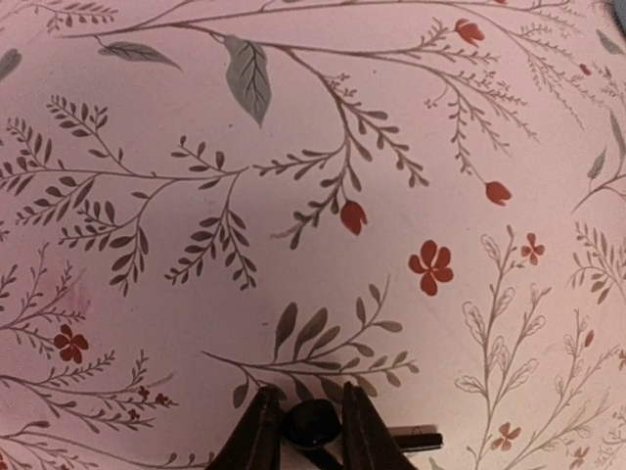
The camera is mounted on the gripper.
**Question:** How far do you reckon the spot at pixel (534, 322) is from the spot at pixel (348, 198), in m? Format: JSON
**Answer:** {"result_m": 0.087}

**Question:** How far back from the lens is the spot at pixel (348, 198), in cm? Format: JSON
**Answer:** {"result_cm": 10.5}

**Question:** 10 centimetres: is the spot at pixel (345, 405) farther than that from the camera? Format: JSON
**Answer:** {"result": false}

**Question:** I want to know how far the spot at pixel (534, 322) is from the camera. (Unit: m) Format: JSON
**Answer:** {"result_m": 0.105}

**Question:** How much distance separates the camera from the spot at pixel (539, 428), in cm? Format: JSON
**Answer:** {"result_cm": 10.1}

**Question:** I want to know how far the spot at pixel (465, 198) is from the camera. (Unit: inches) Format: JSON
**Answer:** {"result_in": 4.3}

